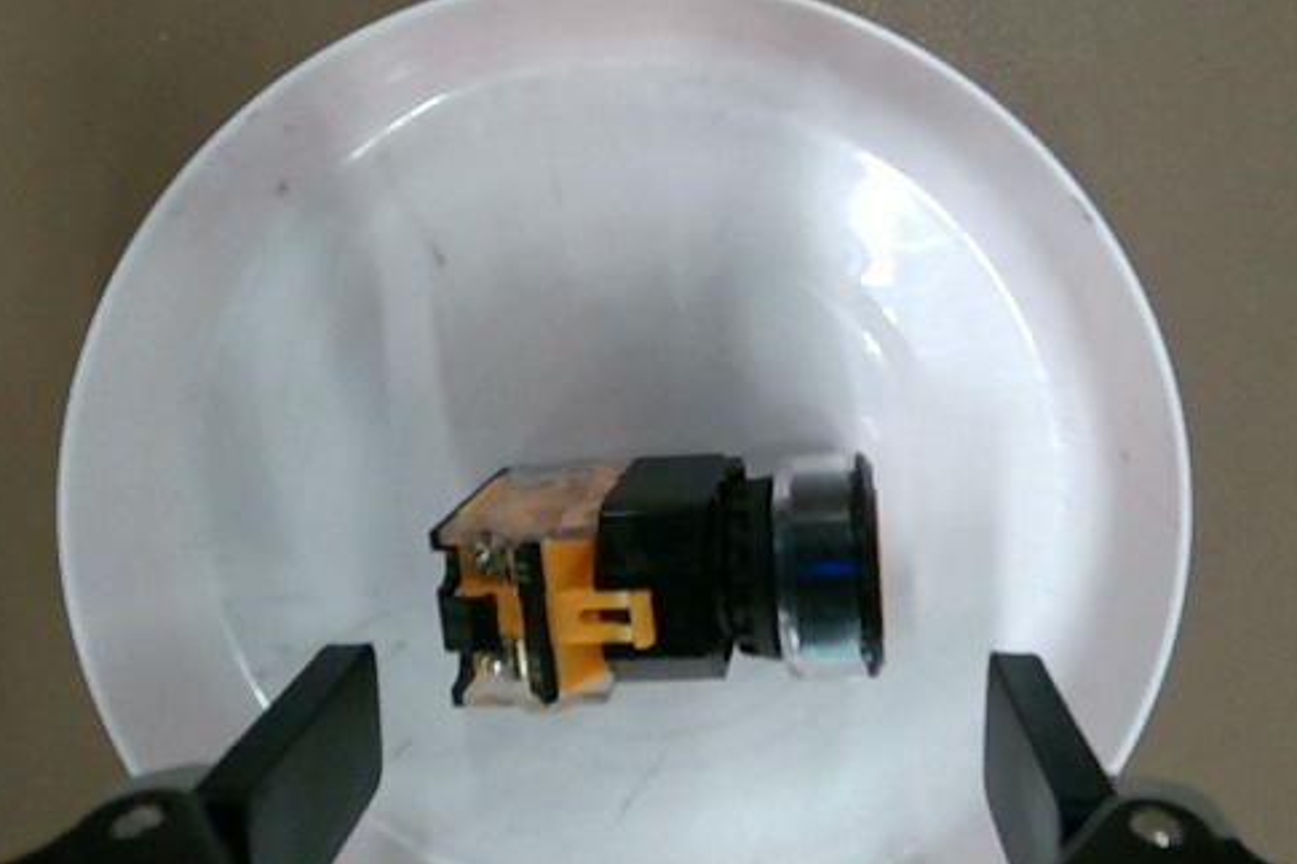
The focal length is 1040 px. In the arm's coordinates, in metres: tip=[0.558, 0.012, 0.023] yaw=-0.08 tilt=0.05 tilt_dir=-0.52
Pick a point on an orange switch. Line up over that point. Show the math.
Orange switch: pixel (661, 579)
Where the gripper would land: (692, 677)
Error right in the image ~ -0.005 m
Error up in the image ~ 0.021 m
Image right, in the arm's axes = (cos(yaw), sin(yaw)) = (cos(-0.08), sin(-0.08)) = (0.997, -0.080)
Image up, in the arm's axes = (-sin(yaw), cos(yaw)) = (0.080, 0.997)
Move = error right * image right + error up * image up = -0.005 * (0.997, -0.080) + 0.021 * (0.080, 0.997) = (-0.003, 0.021) m
Goal = tip + move = (0.558, 0.012) + (-0.003, 0.021) = (0.555, 0.033) m
Length of the move = sqrt((-0.003)**2 + 0.021**2) = 0.021 m
Lined up before the move (within 0.02 m)? 0.021 >= 0.02, so no
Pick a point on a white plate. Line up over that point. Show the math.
White plate: pixel (250, 271)
Where the gripper would land: (692, 677)
Error right in the image ~ -0.073 m
Error up in the image ~ 0.064 m
Image right, in the arm's axes = (cos(yaw), sin(yaw)) = (cos(-0.08), sin(-0.08)) = (0.997, -0.080)
Image up, in the arm's axes = (-sin(yaw), cos(yaw)) = (0.080, 0.997)
Move = error right * image right + error up * image up = -0.073 * (0.997, -0.080) + 0.064 * (0.080, 0.997) = (-0.068, 0.070) m
Goal = tip + move = (0.558, 0.012) + (-0.068, 0.070) = (0.490, 0.082) m
Length of the move = sqrt((-0.068)**2 + 0.070**2) = 0.098 m
Lined up before the move (within 0.02 m)? 0.098 >= 0.02, so no
